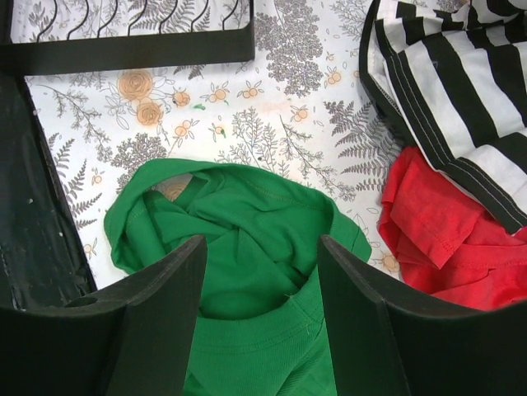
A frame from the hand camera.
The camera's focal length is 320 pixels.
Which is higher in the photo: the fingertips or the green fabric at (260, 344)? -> the fingertips
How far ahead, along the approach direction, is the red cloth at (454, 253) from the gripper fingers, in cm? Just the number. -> 5.9
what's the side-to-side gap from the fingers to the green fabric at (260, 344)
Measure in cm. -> 0.1 left
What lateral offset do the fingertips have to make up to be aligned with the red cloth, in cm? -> 16.2 right
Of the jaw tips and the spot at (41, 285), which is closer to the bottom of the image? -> the spot at (41, 285)
